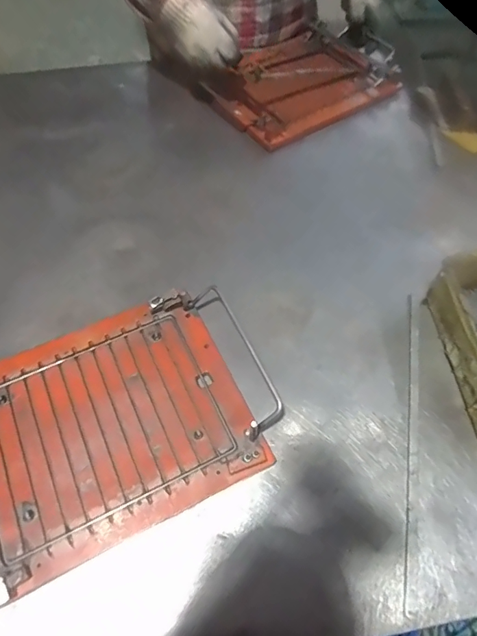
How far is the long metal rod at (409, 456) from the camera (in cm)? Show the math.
Edge pixels: (413, 301), (409, 620)
Actual size: about 35.3 cm
Size in pixels = sqrt((413 - 409)^2 + (620 - 301)^2) = 319 px
Focal length: about 440 px
Distance = focal length * actual size / size in pixels = 440 * 35.3 / 319 = 48.7 cm
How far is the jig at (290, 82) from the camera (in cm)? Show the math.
Edge pixels: (226, 119), (371, 54)
Actual size: about 28.3 cm
Size in pixels = sqrt((371 - 226)^2 + (119 - 54)^2) = 159 px
Distance = focal length * actual size / size in pixels = 440 * 28.3 / 159 = 78.3 cm
